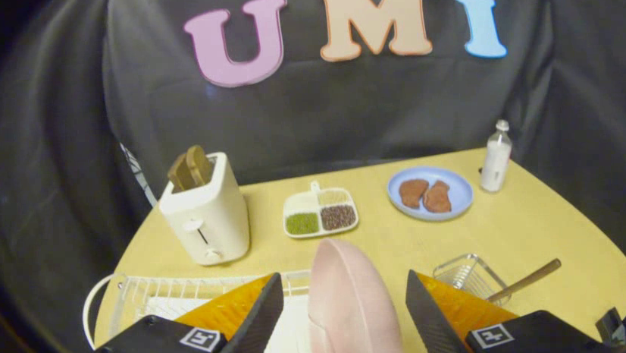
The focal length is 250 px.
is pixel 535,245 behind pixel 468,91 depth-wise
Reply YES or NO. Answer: NO.
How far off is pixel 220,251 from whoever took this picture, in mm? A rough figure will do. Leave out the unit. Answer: 411
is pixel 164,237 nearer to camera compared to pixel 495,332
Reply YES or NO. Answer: NO.
